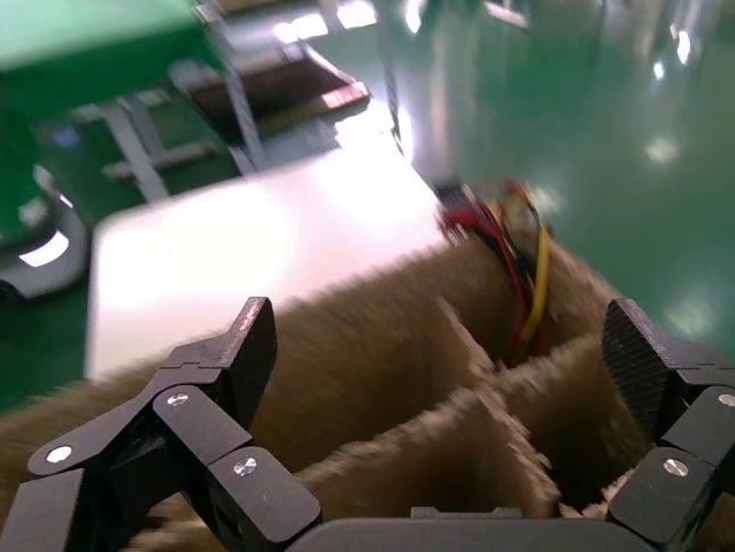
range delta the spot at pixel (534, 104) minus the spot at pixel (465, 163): 34cm
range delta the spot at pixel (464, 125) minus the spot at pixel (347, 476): 222cm
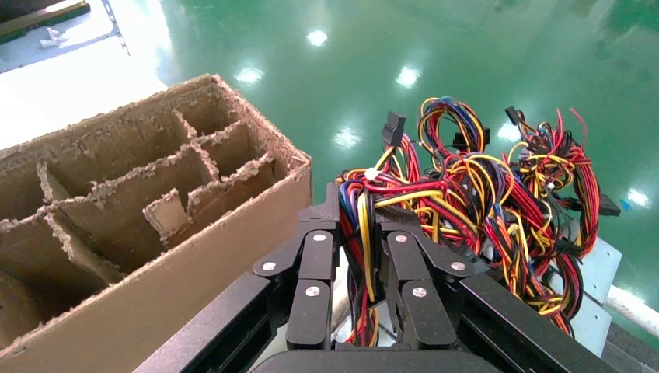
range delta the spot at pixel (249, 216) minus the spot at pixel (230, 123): -16cm
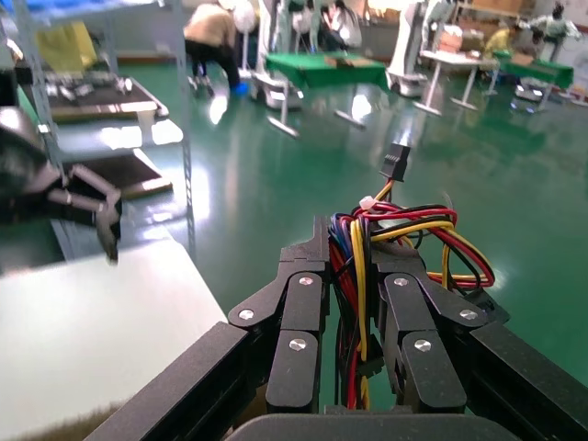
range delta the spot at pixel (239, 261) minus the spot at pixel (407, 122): -265cm
